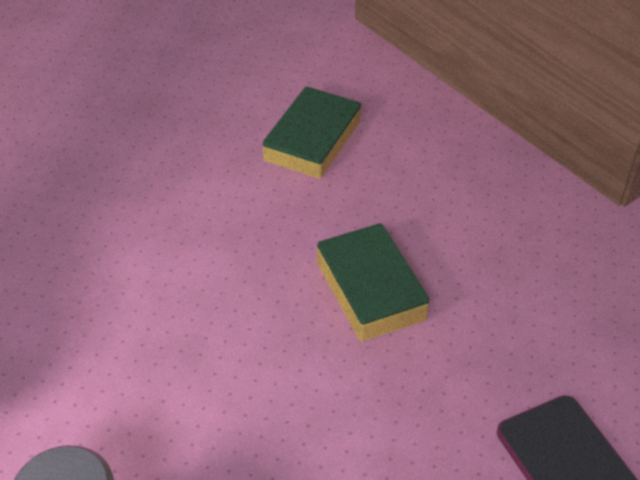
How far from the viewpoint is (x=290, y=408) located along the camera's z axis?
825 mm

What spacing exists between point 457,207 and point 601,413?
0.839 ft

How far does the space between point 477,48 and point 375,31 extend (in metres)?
0.17

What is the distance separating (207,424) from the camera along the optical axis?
2.672 feet

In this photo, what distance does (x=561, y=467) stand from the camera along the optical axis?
0.78m

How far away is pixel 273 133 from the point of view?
1.02m

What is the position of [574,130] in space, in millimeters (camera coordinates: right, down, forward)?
(249, -107, 987)

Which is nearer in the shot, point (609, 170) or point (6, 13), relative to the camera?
point (609, 170)

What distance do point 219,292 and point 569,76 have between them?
0.39 meters

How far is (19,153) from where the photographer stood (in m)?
1.04

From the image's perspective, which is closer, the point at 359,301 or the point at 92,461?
the point at 92,461

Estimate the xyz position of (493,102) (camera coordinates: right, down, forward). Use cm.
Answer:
(18.4, -14.6, 106.7)

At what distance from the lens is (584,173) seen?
100.5cm

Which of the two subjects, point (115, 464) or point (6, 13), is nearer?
point (115, 464)

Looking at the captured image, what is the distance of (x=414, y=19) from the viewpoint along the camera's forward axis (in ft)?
3.64

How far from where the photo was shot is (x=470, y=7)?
1026 mm
